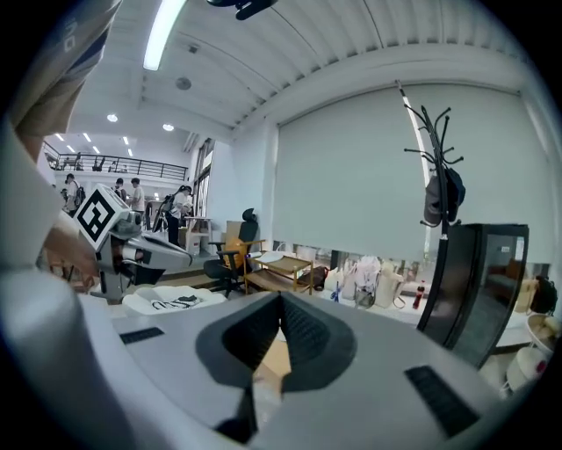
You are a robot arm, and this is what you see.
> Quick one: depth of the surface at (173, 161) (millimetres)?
5900 mm
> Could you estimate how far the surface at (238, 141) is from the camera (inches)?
96.1 in
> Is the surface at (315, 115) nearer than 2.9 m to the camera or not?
yes
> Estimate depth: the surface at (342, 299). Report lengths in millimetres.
1061 mm
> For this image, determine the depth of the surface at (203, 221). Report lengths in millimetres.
2564 mm
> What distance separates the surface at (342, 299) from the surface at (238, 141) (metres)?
3.152 m
